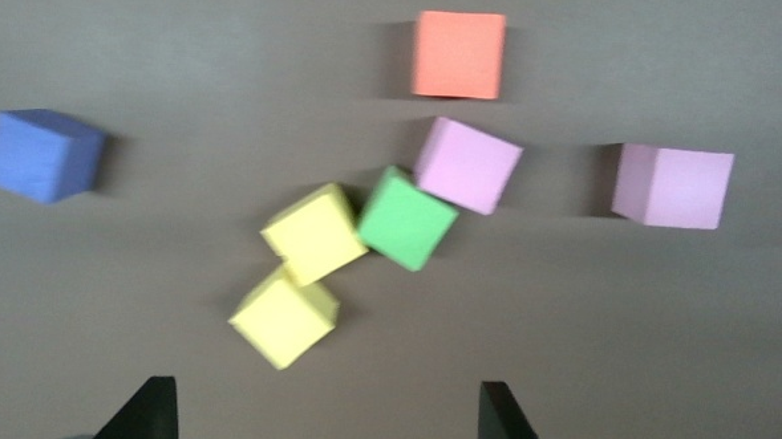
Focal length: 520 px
Operator: Compute the lateral displacement of the orange foam cube at (458, 44) from the center of the fingertips. No need to be exact.
Robot: 8 cm to the right.
Operator: With respect to the gripper, is the purple block at (465, 166) located on the left or on the right?
Robot: Right.
Operator: If the jaws kept going straight ahead, would they pass within 2 cm of the green block at (405, 220)? Answer yes or no.
Robot: No.
Operator: Would moving the gripper 60 cm in its pointing direction leave it still before the green block at (405, 220)? Answer yes or no.
Robot: No.
Operator: In the approach direction, what's the distance between the fingertips and the purple block at (465, 166)? No need to be exact.
Robot: 25 cm.
Operator: How much reach is still needed along the approach axis to get level with the orange foam cube at (458, 44)? No need to be exact.
Robot: 24 cm.
